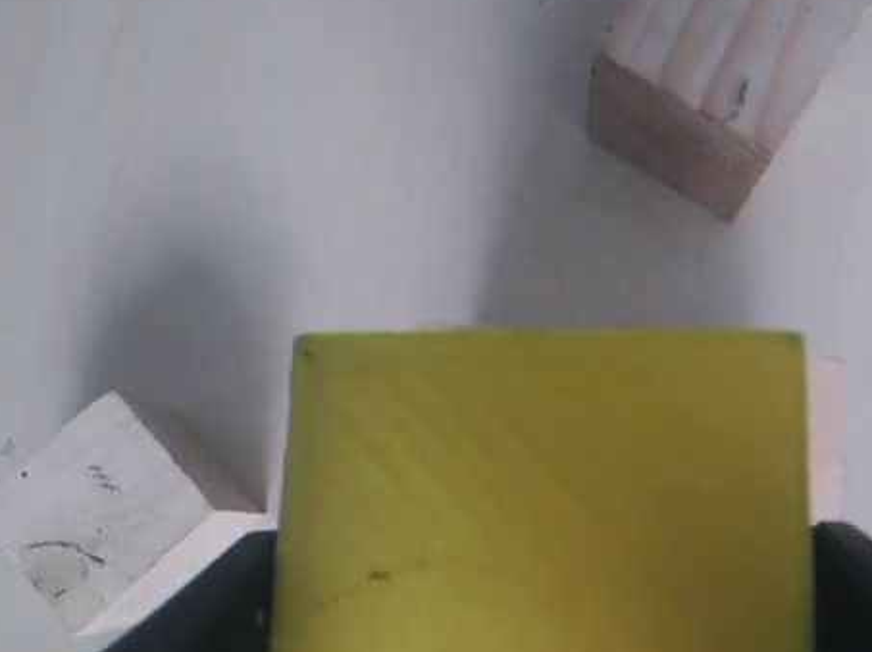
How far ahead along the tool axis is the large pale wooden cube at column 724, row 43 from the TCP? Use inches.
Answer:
5.3 inches
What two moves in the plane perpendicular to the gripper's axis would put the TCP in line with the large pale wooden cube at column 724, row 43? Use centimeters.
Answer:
Right by 4.5 centimeters; up by 5.9 centimeters
